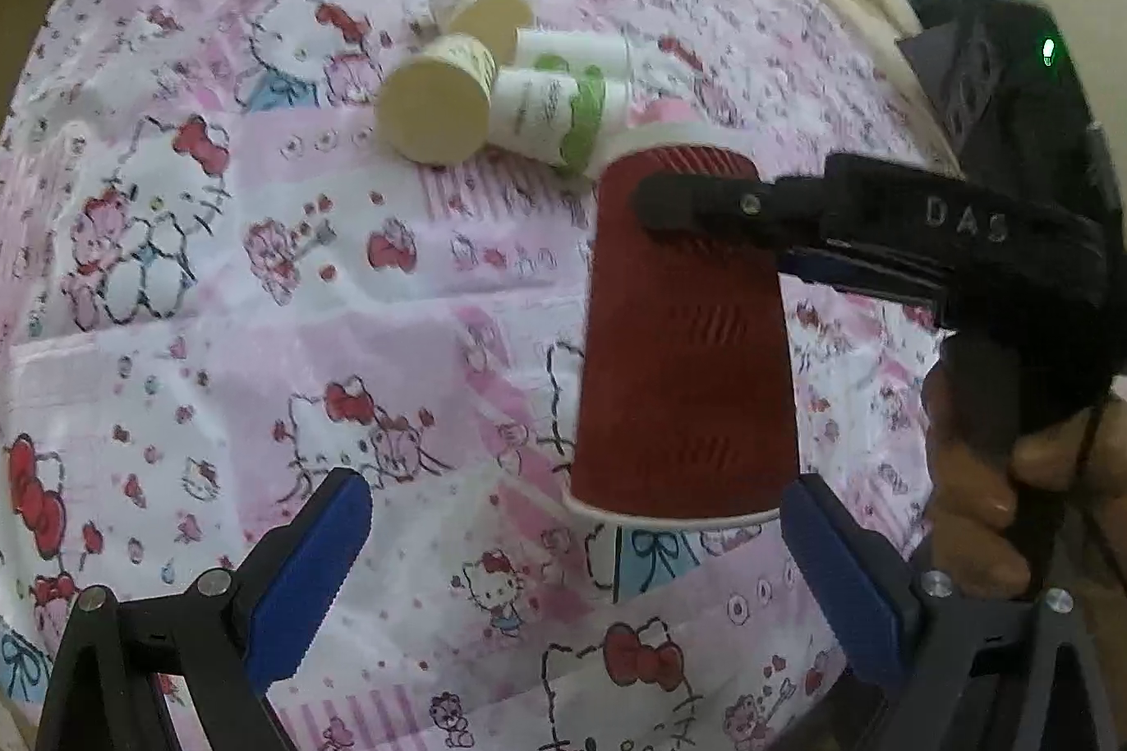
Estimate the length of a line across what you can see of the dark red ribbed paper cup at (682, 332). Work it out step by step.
Actual size ≈ 6.5 cm
Edge pixels: (586, 324), (788, 342)
Apparent size = √((788 − 586)² + (342 − 324)²) = 203 px
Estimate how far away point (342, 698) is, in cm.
13.9
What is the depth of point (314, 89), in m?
0.276
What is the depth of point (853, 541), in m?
0.078
